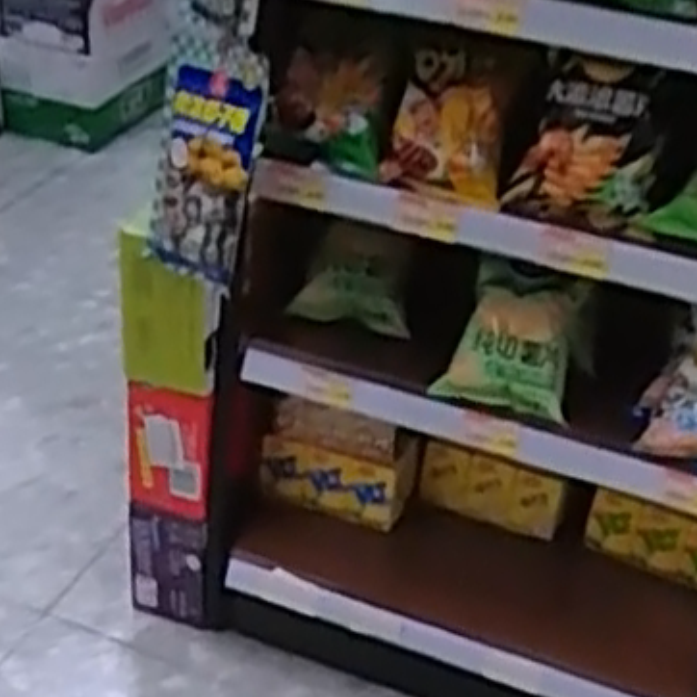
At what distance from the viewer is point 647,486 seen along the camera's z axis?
1.514 meters

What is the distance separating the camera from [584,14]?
128.9 centimetres

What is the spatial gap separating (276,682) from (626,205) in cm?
77.9

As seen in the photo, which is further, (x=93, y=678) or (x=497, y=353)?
(x=93, y=678)

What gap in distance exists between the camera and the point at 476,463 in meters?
1.831

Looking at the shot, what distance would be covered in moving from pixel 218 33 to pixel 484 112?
0.326 metres

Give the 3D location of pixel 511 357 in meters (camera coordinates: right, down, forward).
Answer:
(0.192, 0.012, 1.535)

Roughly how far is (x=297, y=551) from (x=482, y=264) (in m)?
0.471

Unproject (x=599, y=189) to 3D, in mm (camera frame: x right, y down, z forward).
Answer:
(267, -167, 1405)

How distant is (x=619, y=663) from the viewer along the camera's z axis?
63.28 inches

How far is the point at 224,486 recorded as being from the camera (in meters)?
1.725

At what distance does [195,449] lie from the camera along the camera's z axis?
170.0 centimetres

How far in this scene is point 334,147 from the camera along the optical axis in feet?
4.929

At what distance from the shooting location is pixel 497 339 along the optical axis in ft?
5.058

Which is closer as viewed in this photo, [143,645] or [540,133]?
[540,133]

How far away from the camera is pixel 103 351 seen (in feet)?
7.966

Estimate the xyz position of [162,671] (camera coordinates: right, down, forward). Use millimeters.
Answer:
(-253, 440, 1714)

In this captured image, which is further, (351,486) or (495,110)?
(351,486)

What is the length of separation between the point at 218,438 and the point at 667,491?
1.891ft

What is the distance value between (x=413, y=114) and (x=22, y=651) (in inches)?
34.81

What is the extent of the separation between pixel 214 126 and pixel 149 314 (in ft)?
0.891
